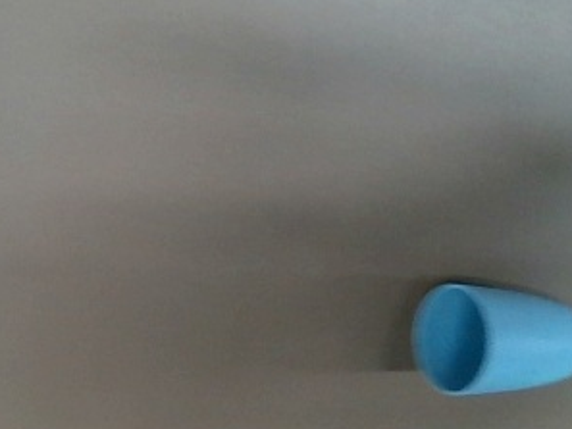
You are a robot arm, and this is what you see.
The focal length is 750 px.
the cup at (499, 339) further than 83 cm from cam no
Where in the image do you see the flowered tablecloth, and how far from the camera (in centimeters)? I can't tell, because I don't see any flowered tablecloth.
how far the spot at pixel (418, 87) from the spot at pixel (78, 291)
Report lengths in centimeters. Answer in a sentence. The distance separating the spot at pixel (418, 87) and the spot at pixel (78, 291) is roughly 26.2 cm.
